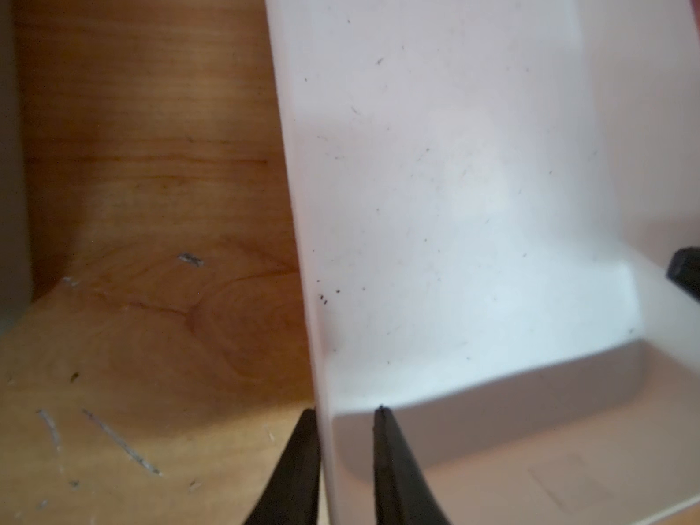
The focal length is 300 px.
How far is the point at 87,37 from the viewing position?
11.0 cm

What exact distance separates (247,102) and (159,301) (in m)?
0.083

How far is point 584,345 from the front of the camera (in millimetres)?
150

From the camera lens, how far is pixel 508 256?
14.1 cm

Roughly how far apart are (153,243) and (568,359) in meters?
0.191

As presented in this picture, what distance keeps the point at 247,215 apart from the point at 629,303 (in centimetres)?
19.2

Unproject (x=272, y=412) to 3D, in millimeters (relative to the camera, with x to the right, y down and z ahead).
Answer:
(-30, 55, 116)

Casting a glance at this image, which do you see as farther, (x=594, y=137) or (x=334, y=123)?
(x=594, y=137)

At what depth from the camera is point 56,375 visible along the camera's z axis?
0.326 feet

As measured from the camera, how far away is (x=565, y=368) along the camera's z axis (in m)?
0.147

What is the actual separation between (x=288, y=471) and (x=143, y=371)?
2.81 inches

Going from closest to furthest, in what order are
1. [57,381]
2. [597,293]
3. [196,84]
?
[57,381] → [196,84] → [597,293]

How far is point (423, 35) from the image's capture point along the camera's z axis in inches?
5.44

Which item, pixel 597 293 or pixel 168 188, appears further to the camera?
pixel 597 293

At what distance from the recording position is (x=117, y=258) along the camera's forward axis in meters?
0.107

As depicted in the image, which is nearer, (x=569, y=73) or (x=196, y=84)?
(x=196, y=84)

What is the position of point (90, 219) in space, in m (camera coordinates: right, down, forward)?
(-0.095, -0.015, 0.106)

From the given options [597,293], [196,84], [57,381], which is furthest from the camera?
[597,293]

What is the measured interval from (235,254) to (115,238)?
0.139 ft

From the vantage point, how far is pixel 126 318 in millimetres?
106

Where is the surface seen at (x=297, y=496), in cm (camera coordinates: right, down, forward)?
(-1.1, 4.6, 6.3)

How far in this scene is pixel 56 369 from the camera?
0.099 meters

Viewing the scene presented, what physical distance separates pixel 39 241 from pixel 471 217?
0.170 meters
